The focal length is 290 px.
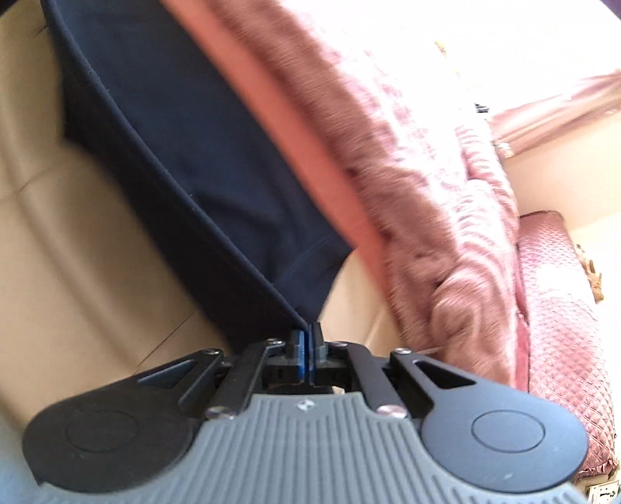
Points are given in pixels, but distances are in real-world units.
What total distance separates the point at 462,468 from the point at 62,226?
0.282 meters

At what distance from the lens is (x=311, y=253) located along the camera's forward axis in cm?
36.9

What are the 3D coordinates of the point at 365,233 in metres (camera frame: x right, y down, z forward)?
(0.103, -0.048, 0.492)

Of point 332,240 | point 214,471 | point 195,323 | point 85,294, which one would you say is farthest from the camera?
point 332,240

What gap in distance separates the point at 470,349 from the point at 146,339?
1.386 ft

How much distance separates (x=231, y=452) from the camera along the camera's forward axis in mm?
44

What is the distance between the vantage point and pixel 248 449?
4.5cm

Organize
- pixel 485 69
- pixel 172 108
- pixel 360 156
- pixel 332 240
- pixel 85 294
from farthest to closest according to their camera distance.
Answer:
pixel 485 69, pixel 360 156, pixel 332 240, pixel 172 108, pixel 85 294

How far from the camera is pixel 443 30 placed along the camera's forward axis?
1677 millimetres

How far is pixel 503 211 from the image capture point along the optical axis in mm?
976

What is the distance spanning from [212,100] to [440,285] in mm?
460

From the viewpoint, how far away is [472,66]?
177.5 cm

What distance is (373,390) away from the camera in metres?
0.065

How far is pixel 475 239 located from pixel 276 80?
49.8cm

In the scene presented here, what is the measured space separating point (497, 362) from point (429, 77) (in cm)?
211.0

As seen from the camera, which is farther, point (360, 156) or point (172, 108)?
point (360, 156)

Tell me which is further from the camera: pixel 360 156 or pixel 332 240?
pixel 360 156

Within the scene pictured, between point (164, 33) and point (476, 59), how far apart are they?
8.583 ft

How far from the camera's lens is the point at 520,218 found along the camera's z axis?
1944mm

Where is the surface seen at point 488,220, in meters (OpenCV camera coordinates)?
(0.477, -0.110, 0.646)

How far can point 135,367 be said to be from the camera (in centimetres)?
19.2

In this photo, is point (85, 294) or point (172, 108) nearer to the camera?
point (85, 294)

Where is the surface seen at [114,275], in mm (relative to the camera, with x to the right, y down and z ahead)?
(-160, 12, 204)
